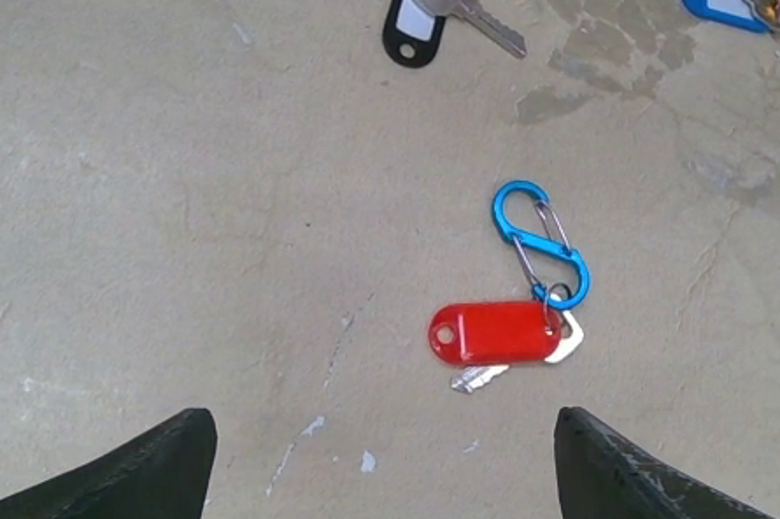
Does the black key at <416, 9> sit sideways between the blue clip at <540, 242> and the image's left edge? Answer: yes
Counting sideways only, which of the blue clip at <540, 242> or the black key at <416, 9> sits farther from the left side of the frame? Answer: the blue clip
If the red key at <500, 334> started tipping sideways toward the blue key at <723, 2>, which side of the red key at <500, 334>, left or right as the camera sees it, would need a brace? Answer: right
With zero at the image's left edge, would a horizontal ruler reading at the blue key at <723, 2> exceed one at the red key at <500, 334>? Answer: yes
